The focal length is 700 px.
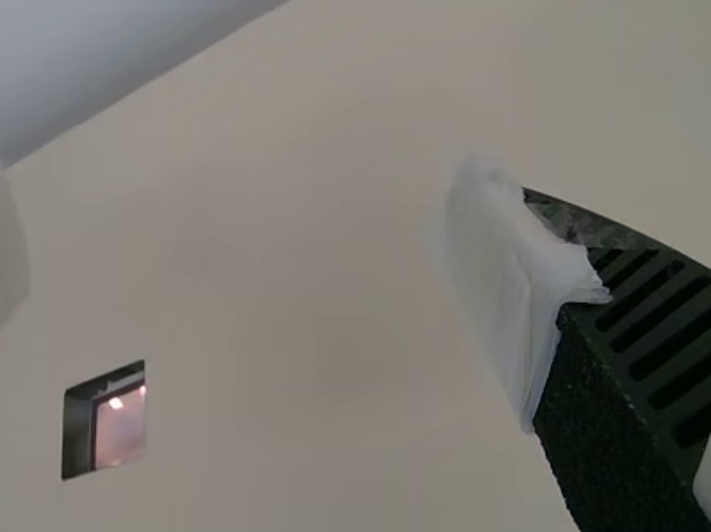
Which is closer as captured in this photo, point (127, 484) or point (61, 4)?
point (127, 484)

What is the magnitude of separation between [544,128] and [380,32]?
0.371 ft

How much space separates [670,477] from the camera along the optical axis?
6.9 centimetres

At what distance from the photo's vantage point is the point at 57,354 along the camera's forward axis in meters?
0.405

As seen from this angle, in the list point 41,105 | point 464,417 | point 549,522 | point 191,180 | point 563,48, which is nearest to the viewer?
point 549,522

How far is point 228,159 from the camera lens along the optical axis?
0.391m

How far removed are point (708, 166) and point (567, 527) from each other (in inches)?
5.50

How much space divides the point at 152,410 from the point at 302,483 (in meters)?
0.098

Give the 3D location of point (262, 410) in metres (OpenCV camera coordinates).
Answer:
(-0.043, 0.066, 0.326)

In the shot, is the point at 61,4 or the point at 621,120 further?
the point at 61,4

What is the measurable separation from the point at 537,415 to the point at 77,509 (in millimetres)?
328

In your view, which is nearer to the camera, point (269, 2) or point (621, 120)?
point (621, 120)

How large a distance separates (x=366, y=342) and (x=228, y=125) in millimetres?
165

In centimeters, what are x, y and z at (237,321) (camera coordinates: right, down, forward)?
(-5.9, 2.7, 35.0)

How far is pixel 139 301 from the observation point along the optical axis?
387 mm

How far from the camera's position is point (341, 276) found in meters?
0.330

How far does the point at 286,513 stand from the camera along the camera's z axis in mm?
303

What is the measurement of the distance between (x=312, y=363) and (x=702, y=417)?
25.6 cm

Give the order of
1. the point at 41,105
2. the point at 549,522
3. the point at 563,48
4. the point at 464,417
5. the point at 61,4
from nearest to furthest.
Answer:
the point at 549,522 → the point at 464,417 → the point at 563,48 → the point at 61,4 → the point at 41,105

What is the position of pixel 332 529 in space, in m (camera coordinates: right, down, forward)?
(-0.010, 0.106, 0.292)

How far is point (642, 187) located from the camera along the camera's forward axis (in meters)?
0.279

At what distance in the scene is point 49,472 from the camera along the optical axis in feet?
1.237

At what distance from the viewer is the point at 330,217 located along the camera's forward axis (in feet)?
1.127
